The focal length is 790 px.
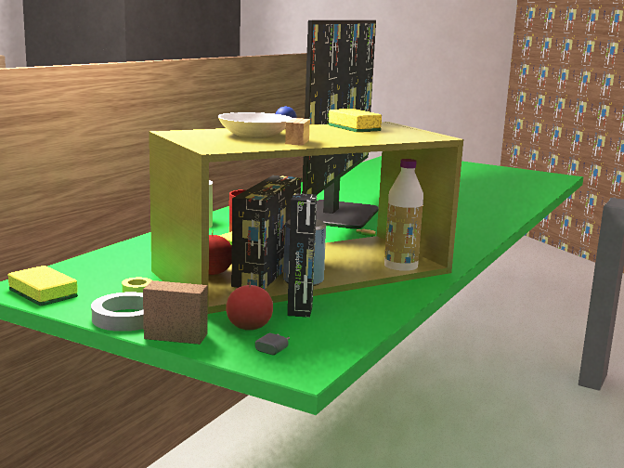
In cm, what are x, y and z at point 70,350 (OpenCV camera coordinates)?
(-56.9, 27.4, 187.2)

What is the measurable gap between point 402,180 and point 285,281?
29.3 centimetres

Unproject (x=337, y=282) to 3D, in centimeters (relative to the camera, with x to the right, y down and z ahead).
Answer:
(4.6, 8.9, 143.7)

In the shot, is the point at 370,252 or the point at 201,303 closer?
the point at 201,303

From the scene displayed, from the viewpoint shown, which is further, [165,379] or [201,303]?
[165,379]

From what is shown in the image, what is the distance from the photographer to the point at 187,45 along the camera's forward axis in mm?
2732

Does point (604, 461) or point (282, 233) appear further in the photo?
point (604, 461)

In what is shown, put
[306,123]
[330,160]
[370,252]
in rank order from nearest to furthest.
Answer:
[306,123] < [370,252] < [330,160]

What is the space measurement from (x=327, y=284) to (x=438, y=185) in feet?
1.021

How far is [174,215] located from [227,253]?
5.11 inches

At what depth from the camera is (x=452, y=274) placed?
5.078 ft

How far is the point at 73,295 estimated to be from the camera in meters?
1.348

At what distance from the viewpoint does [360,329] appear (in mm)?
1263

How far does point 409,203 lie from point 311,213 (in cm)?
29.3

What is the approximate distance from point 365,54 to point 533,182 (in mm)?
758

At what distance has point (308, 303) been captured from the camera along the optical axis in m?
1.296

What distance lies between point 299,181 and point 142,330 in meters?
0.452

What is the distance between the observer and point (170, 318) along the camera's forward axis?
1.179 meters

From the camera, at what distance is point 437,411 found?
101.60 inches

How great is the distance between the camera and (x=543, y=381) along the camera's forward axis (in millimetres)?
2826

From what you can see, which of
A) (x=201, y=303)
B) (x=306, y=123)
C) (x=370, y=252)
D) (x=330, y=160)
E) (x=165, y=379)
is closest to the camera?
(x=201, y=303)

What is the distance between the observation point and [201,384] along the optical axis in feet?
7.837

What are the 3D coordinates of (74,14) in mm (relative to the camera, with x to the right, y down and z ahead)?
(-758, -702, 2543)
